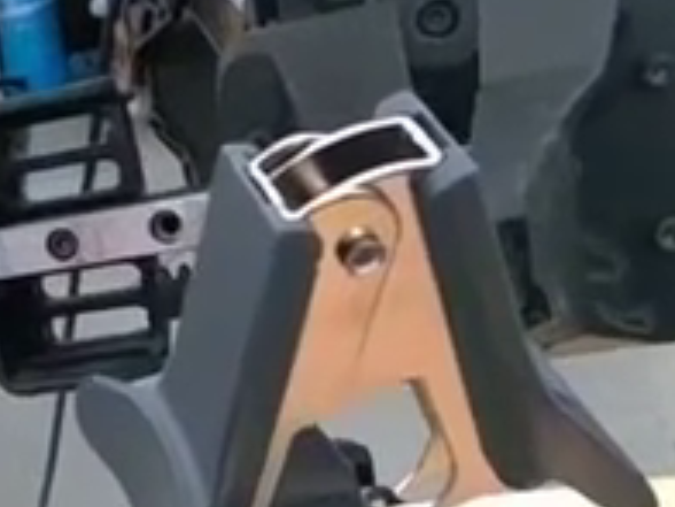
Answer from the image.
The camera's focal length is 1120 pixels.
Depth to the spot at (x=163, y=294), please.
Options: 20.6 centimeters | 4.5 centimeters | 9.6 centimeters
20.6 centimeters
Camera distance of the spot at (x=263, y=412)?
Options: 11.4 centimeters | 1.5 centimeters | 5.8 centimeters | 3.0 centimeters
11.4 centimeters
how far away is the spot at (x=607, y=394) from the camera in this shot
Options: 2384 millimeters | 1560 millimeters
2384 millimeters
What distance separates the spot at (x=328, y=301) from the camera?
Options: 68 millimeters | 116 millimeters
116 millimeters
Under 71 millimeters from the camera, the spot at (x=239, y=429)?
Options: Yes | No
No
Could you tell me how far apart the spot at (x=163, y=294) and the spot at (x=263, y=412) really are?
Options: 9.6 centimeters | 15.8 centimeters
9.6 centimeters
